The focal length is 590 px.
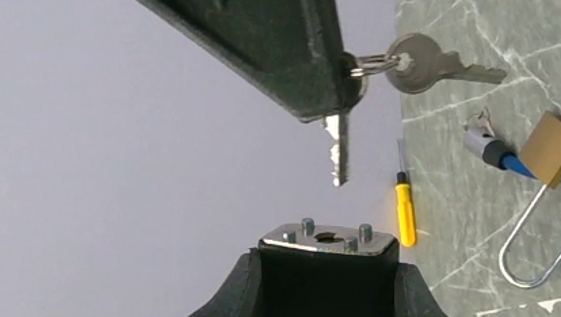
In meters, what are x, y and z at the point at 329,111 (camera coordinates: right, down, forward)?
(0.012, -0.011, 0.141)

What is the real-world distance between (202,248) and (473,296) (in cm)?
31.9

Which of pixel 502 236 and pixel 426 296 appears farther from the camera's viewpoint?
pixel 502 236

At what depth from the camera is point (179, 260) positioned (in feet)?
2.29

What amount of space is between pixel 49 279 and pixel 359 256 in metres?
0.61

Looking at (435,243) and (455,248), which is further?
(435,243)

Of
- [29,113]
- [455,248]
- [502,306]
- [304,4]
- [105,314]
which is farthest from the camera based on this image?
[29,113]

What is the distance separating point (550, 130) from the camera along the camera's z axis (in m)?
0.43

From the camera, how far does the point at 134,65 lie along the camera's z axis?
76.1 cm

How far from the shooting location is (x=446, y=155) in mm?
658

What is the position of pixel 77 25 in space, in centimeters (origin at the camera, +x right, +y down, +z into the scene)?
(-24.0, -15.9, 76.3)

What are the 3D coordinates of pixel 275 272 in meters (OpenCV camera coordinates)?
(-0.001, 0.028, 0.141)

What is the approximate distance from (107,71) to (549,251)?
55.1 cm

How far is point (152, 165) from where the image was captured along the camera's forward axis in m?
0.73

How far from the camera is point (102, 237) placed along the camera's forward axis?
69.0cm

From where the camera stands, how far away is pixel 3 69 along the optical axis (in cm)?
72.8

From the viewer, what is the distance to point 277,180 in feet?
2.46

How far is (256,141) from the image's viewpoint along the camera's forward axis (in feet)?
2.49

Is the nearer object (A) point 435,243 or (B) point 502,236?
(B) point 502,236

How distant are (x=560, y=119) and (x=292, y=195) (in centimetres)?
37.2

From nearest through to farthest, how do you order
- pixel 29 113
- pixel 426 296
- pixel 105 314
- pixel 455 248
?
1. pixel 426 296
2. pixel 455 248
3. pixel 105 314
4. pixel 29 113

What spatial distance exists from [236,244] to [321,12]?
1.951 ft

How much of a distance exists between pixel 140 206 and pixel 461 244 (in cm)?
37.1
